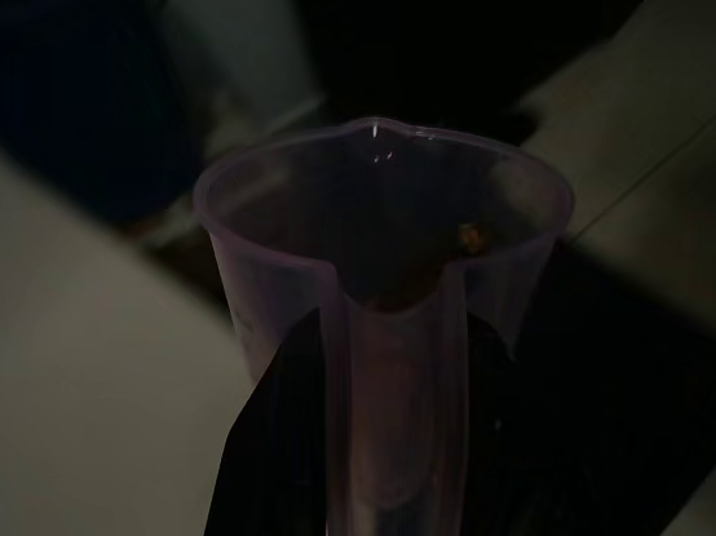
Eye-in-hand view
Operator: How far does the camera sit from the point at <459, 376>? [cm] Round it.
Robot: 8 cm.
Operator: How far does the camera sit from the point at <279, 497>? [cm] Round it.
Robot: 6 cm.
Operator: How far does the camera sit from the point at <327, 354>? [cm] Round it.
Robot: 8 cm.
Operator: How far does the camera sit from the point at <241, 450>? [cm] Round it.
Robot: 7 cm.
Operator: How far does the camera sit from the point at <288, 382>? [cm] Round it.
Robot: 8 cm.
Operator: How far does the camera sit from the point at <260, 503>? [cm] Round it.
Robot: 6 cm.
